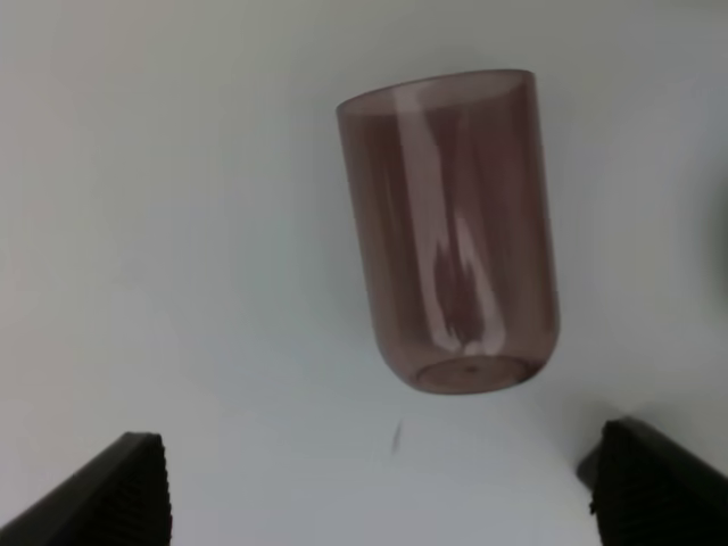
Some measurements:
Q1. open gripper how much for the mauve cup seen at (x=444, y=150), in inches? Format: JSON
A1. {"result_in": 3.0}

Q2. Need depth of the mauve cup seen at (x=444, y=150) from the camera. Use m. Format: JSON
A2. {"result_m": 0.221}

